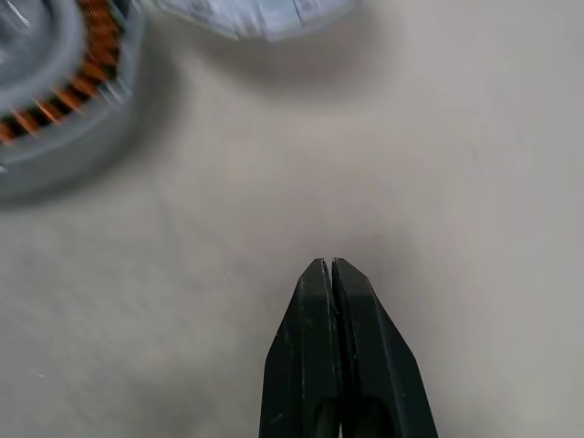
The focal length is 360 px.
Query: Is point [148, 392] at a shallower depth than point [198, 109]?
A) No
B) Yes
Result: B) Yes
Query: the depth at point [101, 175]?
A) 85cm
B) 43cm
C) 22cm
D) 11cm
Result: D) 11cm
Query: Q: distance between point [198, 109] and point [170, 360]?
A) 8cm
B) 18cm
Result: A) 8cm
